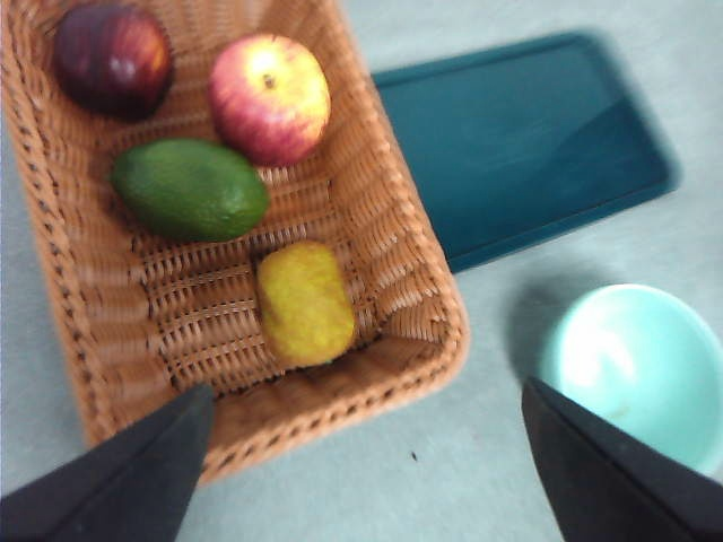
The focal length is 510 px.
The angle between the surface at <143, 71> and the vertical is 41°.
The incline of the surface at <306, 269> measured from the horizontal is 15°.
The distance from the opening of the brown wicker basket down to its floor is 53mm.
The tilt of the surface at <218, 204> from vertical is 59°.
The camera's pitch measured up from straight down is 20°.
